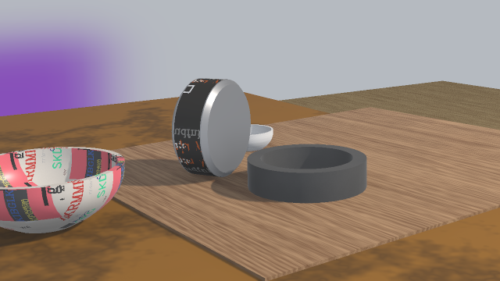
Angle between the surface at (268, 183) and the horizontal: 90°
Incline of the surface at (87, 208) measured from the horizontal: 52°
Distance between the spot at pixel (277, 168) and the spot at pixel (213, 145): 6.7 centimetres
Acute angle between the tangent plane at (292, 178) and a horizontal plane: 90°
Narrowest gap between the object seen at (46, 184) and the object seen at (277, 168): 10.2 centimetres
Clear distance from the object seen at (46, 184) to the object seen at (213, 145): 6.1 centimetres
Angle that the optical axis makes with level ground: 13°
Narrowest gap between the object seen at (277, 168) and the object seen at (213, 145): 2.3 centimetres
